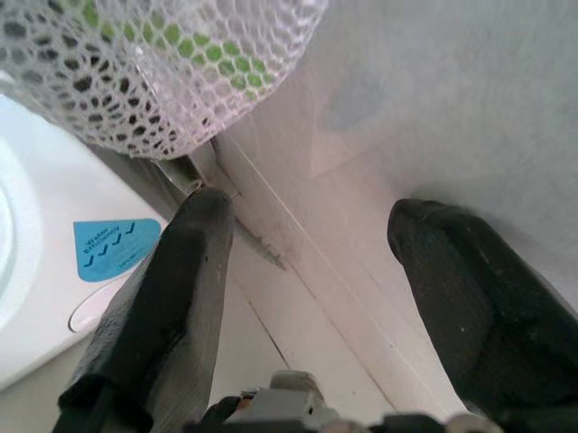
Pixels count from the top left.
Point (471, 268) and point (388, 144) differ in depth, and the closer of them is point (471, 268).
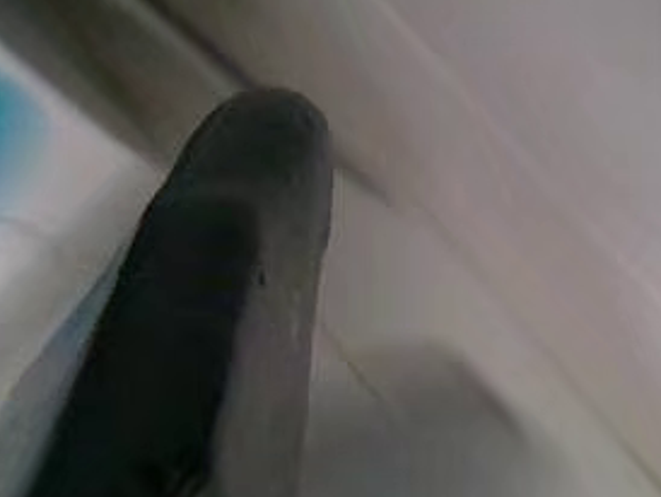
Point (594, 433) and point (158, 237) differ in depth, and the closer of them is point (158, 237).
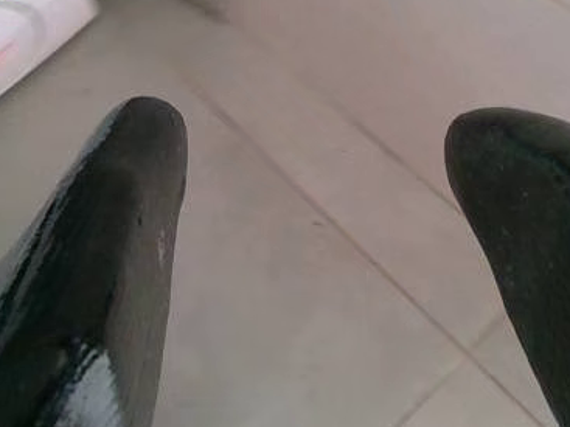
Point (64, 244) and point (500, 239) differ in depth, and the closer of them is point (64, 244).
